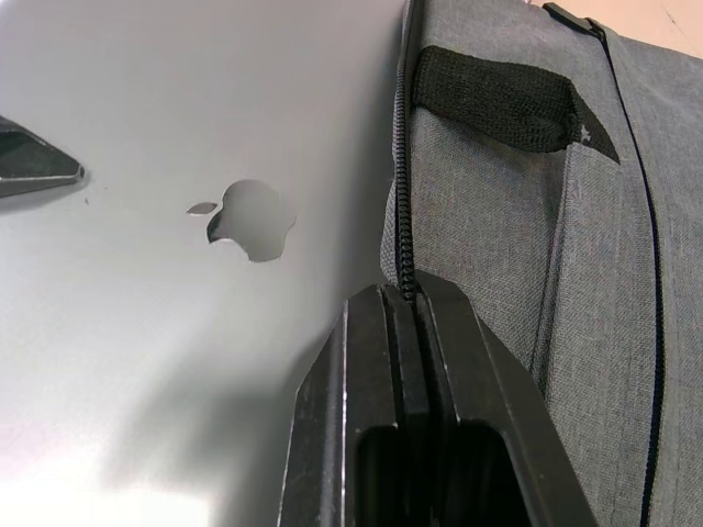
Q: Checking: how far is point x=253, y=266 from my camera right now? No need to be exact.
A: approximately 11 cm
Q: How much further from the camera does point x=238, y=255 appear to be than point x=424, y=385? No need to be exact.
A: approximately 5 cm
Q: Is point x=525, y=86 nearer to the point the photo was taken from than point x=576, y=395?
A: nope
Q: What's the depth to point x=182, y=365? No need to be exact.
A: approximately 10 cm
